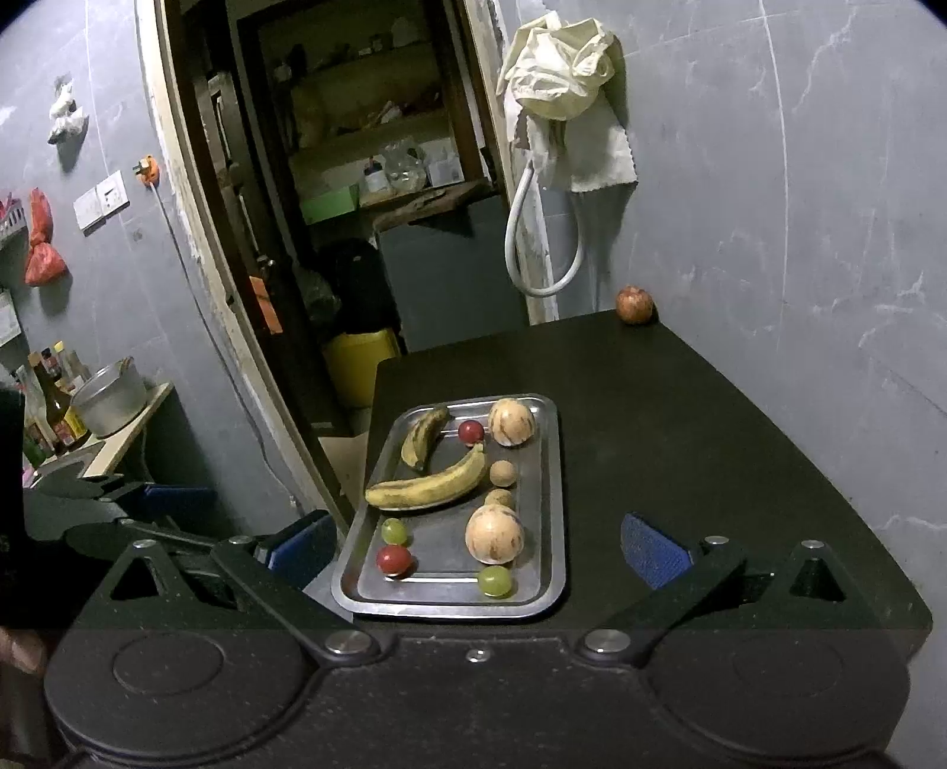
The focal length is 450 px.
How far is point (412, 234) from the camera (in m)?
1.225
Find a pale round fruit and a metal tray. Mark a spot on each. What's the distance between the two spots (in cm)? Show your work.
Pale round fruit: at (495, 532), depth ≈ 34.8 cm
Metal tray: at (442, 588), depth ≈ 35.9 cm
Gap in the image plane ≈ 7.1 cm
Depth gap = 35.9 - 34.8 = 1.1 cm
Total distance = sqrt(gap in the image plane^2 + depth gap^2) = sqrt(7.1^2 + 1.1^2) = 7.2 cm
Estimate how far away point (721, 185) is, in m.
0.409
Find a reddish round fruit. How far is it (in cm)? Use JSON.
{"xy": [392, 559], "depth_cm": 36.7}
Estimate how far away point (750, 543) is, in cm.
32.3
